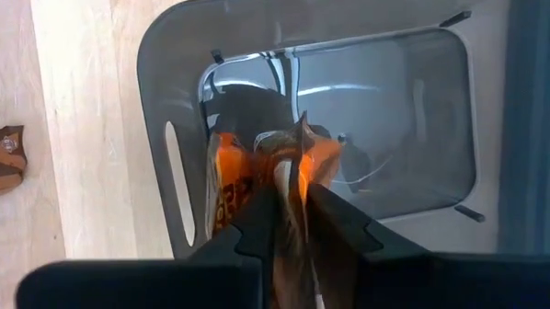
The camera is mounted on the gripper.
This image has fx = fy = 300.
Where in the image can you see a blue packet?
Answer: I'd need a view that shows the blue packet, and this one doesn't.
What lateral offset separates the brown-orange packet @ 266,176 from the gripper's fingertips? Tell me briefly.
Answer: About 0.3 inches to the left.
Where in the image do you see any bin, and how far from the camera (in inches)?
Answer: 376,98, 7.6 inches
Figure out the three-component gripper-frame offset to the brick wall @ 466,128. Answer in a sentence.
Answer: The camera can't see the brick wall from here.
